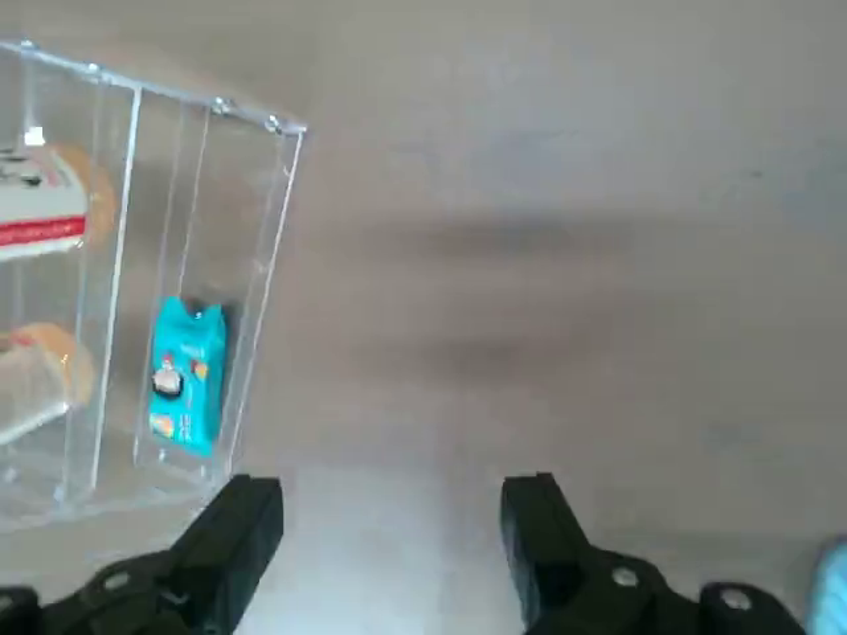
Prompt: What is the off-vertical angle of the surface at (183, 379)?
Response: 86 deg

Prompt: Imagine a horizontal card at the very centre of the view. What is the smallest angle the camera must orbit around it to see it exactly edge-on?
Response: 71 deg

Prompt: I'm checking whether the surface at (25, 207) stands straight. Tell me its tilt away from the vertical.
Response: 5 deg

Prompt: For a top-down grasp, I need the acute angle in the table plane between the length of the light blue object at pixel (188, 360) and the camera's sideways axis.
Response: 78 deg

